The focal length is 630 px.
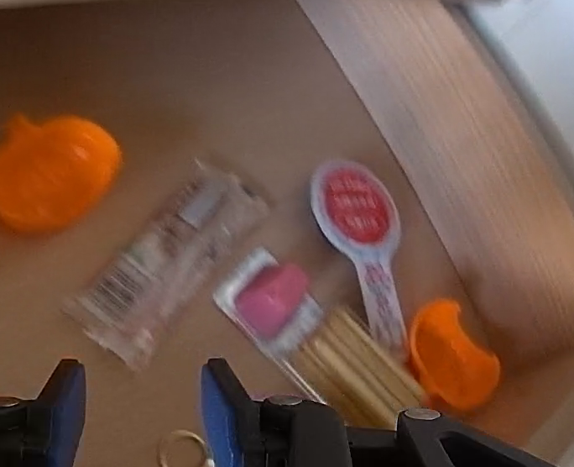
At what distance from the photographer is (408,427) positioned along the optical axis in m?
0.094

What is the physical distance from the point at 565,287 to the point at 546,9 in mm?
174

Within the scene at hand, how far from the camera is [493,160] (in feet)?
1.244

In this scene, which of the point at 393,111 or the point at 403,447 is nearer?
the point at 403,447

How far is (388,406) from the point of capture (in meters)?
0.318

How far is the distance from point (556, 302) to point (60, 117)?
31.5cm

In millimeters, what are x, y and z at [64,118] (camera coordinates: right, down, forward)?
(-112, -60, 302)

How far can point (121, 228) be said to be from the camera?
29.4 cm

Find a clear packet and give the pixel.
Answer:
(169, 269)

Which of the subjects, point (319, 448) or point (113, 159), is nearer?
point (319, 448)

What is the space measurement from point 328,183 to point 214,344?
0.122 m

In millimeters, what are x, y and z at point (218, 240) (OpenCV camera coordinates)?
(-35, 4, 321)

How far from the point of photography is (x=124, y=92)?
329 mm

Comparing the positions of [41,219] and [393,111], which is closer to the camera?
[41,219]

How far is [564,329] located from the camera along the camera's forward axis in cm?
37.3

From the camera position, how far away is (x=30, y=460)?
88mm

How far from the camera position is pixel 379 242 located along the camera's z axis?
14.50 inches

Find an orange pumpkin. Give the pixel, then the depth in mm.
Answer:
(49,182), 268 mm

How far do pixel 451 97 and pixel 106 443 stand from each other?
0.946 ft
